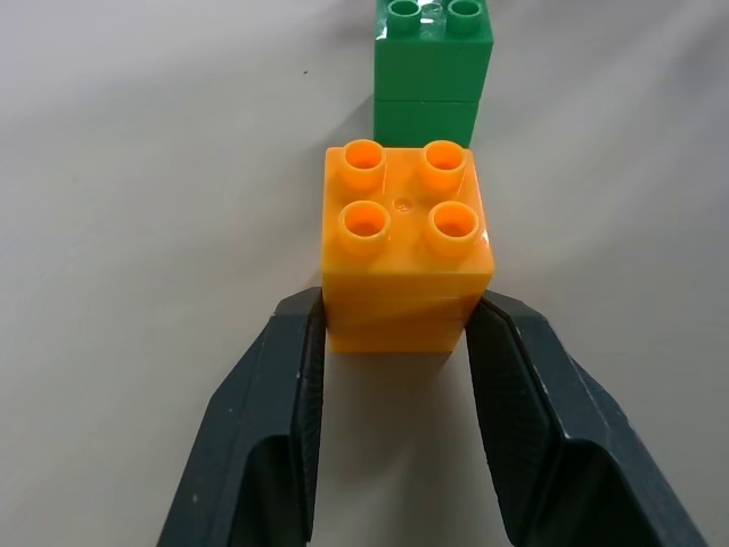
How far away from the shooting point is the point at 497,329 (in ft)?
0.271

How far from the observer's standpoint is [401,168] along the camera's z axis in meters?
0.098

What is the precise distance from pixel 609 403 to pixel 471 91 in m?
0.102

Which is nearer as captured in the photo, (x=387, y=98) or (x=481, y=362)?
(x=481, y=362)

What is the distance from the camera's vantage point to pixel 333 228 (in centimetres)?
8.9

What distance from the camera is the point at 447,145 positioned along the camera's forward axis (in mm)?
94

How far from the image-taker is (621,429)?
0.061 meters

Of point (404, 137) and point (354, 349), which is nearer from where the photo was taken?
point (354, 349)

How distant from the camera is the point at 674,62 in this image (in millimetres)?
177

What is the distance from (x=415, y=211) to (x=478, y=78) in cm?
6.3

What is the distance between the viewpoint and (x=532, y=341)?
0.073 m

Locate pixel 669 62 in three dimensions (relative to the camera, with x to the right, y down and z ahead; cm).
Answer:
(12.2, -8.6, 17.8)

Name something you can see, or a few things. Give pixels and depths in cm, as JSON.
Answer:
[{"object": "orange cube", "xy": [407, 244], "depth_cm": 8.7}]

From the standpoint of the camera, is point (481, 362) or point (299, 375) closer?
point (299, 375)

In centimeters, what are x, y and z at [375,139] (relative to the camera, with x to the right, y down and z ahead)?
(0.4, -4.6, 15.1)

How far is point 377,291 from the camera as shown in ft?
0.293

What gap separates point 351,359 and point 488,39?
0.303ft
